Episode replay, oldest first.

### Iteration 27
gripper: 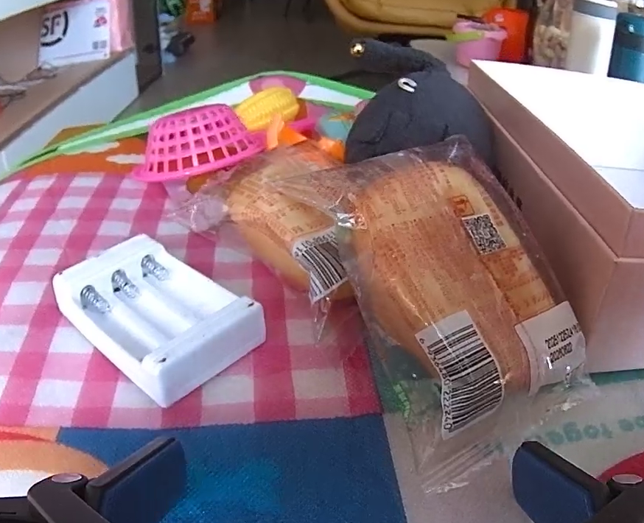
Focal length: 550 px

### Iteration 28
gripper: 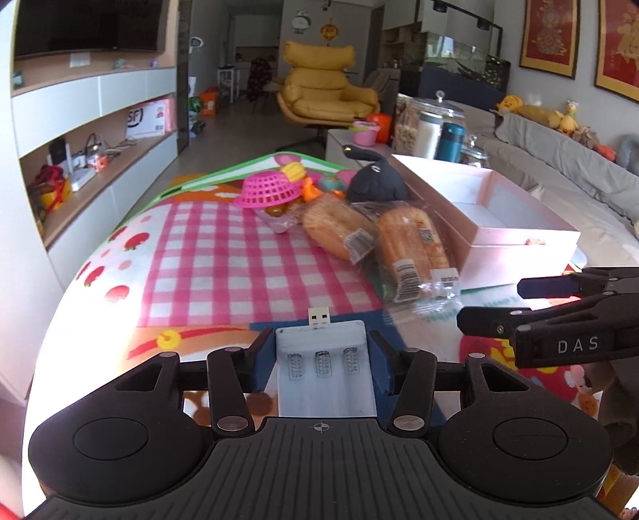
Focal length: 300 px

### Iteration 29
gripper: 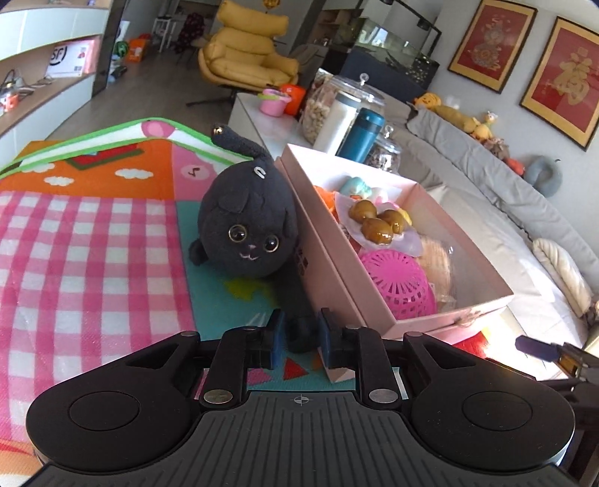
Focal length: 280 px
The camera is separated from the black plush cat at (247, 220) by six inches.
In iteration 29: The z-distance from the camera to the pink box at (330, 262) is seven inches.
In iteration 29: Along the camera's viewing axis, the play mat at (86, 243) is six inches out.
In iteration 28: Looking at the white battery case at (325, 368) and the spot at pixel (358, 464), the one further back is the white battery case at (325, 368).
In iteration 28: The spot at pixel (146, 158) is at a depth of sixty inches.
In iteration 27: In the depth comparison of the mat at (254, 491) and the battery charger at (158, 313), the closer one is the mat.
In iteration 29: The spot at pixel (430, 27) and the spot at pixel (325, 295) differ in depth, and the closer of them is the spot at pixel (325, 295).
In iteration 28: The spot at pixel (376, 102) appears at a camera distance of seventy-eight inches.
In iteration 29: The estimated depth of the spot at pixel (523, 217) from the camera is fifty-four inches.
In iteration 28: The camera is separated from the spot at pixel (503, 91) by eighty-two inches.
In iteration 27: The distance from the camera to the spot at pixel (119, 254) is eight inches.
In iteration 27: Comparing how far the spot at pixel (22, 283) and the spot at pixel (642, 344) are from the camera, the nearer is the spot at pixel (642, 344).
